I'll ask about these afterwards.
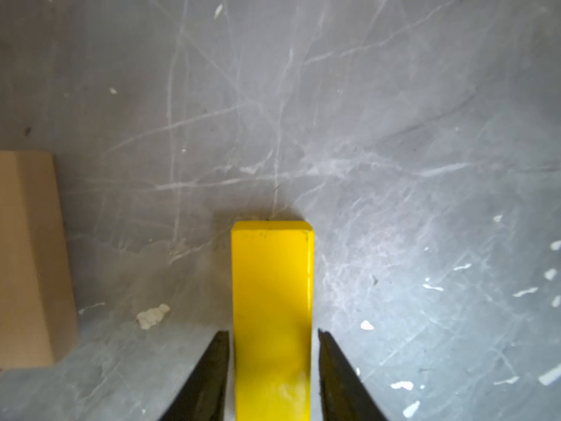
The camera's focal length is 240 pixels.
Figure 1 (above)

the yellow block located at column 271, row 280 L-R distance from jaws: Right by 0.001 metres.
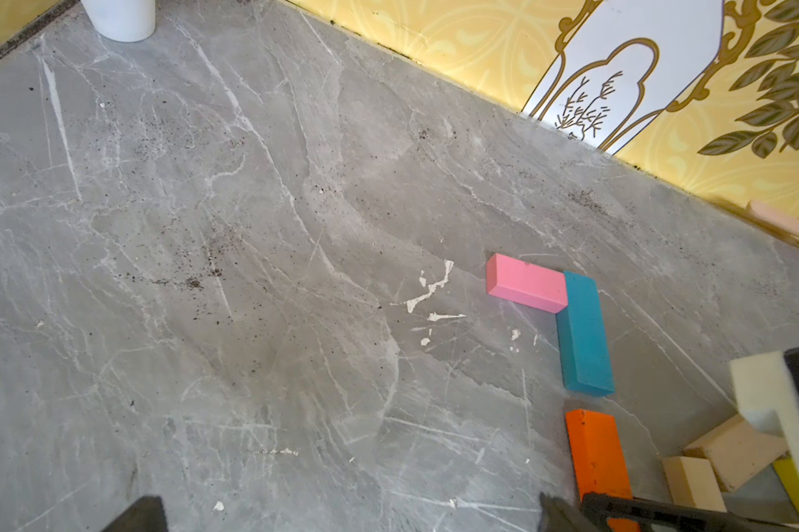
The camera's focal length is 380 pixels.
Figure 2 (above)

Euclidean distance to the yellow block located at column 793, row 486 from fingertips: 0.383 metres.
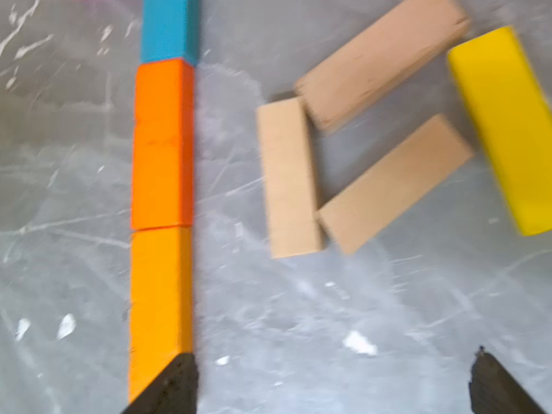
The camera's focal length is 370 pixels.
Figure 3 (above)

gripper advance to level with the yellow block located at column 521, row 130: 0.099 metres.
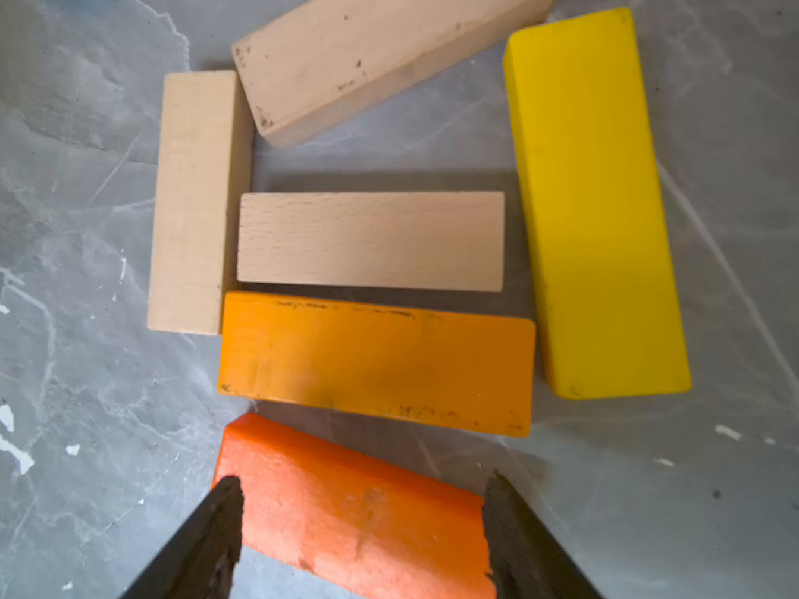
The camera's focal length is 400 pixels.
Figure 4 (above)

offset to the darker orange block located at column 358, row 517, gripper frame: Right by 0.000 metres, down by 0.015 metres, forward by 0.006 metres.
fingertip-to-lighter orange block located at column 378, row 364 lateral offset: Right by 0.006 metres.
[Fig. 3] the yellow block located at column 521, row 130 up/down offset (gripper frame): Up by 0.023 metres.
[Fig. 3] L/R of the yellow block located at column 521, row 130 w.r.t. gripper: Right.
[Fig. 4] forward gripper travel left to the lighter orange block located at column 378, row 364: 0.028 metres.
